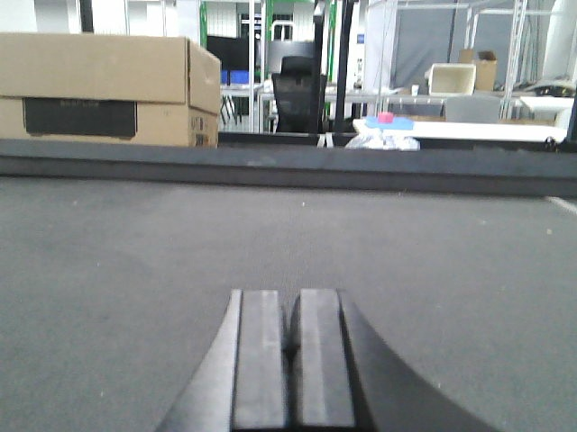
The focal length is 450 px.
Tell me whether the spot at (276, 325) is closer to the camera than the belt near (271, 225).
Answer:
Yes.
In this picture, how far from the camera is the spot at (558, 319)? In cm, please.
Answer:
45.9 cm.
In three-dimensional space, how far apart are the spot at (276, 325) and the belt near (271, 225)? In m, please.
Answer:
0.618 m.
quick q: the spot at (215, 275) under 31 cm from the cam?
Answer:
No.
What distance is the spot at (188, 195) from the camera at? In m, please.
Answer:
0.868 m.
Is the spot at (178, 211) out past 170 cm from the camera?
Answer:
No.
